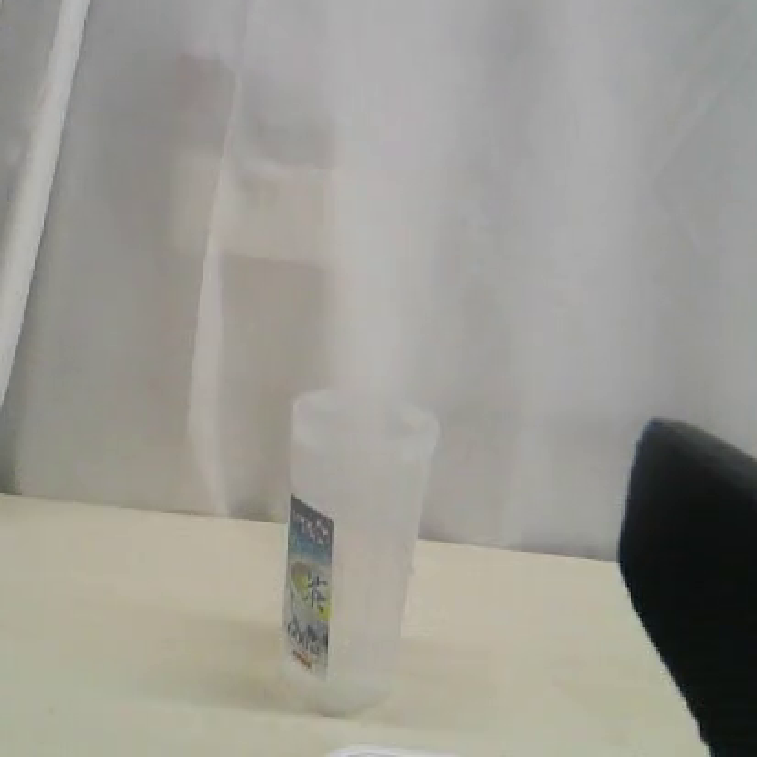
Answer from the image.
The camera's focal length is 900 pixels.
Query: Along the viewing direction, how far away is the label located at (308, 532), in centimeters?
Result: 50.2 cm
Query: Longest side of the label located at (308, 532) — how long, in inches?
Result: 3.7 in
